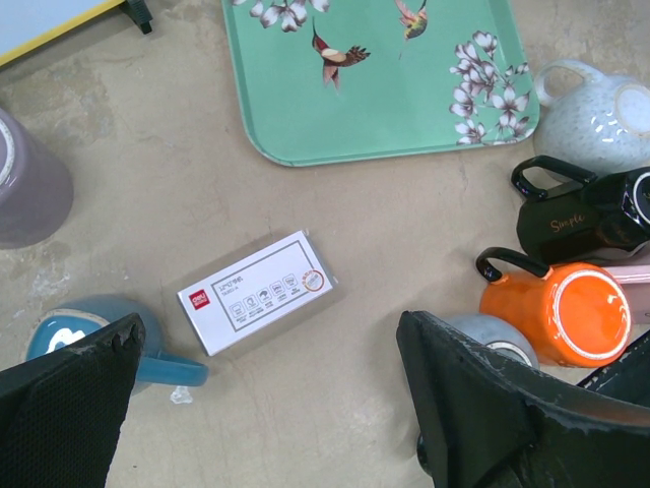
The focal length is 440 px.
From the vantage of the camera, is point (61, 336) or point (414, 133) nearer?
point (61, 336)

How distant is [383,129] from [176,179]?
0.202m

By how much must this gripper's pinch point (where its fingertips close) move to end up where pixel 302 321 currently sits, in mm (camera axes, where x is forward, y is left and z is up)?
(231, 5, -41)

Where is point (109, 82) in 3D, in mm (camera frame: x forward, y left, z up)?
(379, 193, 144)

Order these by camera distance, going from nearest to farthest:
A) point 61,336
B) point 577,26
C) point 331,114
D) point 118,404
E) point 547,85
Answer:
point 118,404 → point 61,336 → point 331,114 → point 547,85 → point 577,26

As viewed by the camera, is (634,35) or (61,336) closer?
(61,336)

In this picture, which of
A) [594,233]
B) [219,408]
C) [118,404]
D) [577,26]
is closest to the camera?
[118,404]

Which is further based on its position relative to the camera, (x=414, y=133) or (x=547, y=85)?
(x=547, y=85)

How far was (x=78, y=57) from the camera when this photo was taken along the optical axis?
37.7 cm

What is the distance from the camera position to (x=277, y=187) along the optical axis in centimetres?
39.7

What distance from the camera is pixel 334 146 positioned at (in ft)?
1.359

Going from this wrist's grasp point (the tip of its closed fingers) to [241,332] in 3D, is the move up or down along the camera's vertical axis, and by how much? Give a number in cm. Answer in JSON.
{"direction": "down", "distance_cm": 4.2}

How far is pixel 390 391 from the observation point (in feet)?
1.262

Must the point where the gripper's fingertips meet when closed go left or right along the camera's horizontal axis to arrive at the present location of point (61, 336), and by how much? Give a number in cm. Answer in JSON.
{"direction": "left", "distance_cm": 13.4}

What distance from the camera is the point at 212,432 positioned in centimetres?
34.4

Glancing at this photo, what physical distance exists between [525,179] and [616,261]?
0.110 meters

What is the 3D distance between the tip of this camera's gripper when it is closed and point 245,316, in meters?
0.194

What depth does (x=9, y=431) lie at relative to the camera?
0.077 meters

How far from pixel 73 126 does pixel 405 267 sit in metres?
0.320

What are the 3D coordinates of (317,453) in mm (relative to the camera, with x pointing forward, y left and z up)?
(360, 7, -174)

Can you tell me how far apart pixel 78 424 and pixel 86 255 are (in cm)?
28.2

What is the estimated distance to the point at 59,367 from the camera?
0.094 meters

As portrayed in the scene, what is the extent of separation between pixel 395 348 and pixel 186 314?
18.5 centimetres

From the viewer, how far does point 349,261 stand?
399mm

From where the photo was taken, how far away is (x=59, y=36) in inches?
14.81

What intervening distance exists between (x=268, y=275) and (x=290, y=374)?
90mm

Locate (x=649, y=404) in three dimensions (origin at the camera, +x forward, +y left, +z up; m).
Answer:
(0.438, -0.318, -0.157)
